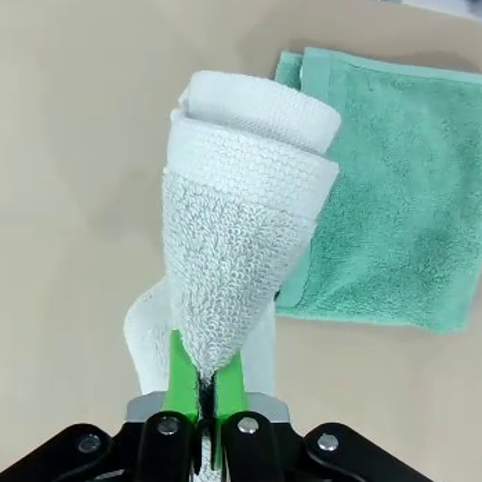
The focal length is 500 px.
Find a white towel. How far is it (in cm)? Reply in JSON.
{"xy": [247, 173], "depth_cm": 12.1}
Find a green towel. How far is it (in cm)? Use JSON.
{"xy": [398, 252], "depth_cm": 33.3}
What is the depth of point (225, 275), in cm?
13.0
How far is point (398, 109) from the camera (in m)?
0.323
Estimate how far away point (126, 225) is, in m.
0.393
